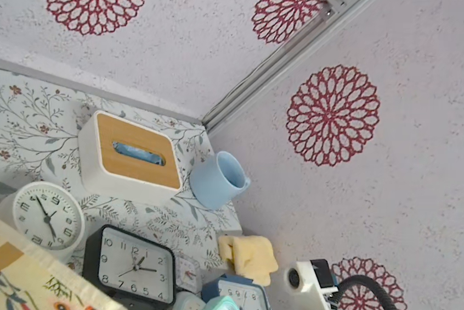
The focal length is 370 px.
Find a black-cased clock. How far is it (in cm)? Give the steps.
Location: (129, 266)
Edge pixels: (84, 253), (175, 289)
Size in pixels = sqrt((175 - 84)^2 + (289 - 253)^2) = 98 px
True size ≈ 15.6 cm
Depth = focal length * true size / size in pixels = 370 * 15.6 / 98 = 58.9 cm
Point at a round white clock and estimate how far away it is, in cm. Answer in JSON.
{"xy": [38, 209], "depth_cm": 49.3}
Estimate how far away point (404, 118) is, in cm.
71.5
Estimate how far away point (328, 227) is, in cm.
81.3
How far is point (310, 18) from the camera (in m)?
0.808
